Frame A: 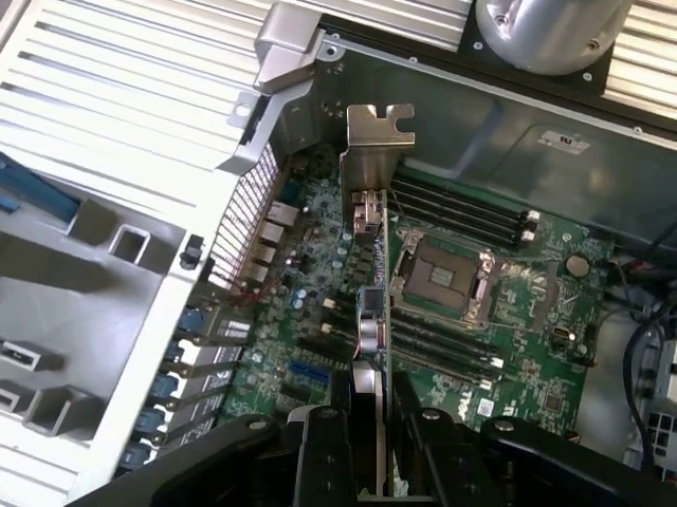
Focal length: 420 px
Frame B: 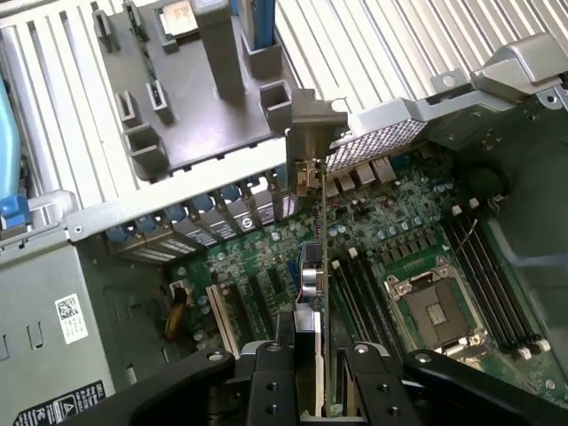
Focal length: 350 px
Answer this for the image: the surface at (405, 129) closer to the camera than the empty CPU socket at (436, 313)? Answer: yes
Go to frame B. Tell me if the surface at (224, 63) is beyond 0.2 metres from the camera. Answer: yes
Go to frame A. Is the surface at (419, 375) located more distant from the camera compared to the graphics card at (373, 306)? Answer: yes
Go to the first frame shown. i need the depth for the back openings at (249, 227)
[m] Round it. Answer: 0.33
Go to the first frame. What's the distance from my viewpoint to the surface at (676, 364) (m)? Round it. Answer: 0.27
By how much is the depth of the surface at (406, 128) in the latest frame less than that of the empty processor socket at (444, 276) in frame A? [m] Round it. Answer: 0.09
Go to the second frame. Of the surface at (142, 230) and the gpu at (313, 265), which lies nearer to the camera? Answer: gpu at (313, 265)
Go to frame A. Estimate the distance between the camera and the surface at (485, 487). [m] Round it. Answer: 0.07
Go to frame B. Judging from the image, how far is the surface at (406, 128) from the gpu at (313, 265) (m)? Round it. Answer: 0.18
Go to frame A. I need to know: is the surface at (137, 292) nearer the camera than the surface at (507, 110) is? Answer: no
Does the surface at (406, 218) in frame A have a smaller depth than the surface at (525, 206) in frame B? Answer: no
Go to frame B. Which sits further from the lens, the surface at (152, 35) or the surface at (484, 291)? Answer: surface at (152, 35)
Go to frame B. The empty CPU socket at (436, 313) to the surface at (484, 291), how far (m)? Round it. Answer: 0.05
